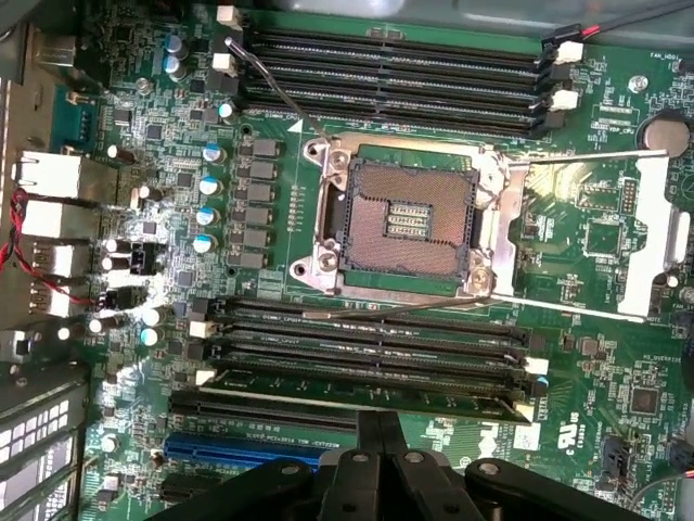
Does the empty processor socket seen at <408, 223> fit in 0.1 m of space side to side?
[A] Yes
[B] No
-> [A]
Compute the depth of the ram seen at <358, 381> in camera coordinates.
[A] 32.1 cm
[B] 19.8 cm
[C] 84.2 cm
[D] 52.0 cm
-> [B]
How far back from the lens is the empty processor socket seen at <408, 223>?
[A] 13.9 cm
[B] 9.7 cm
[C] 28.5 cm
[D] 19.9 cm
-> [D]
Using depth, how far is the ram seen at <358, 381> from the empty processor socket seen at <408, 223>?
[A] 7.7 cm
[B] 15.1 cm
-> [A]
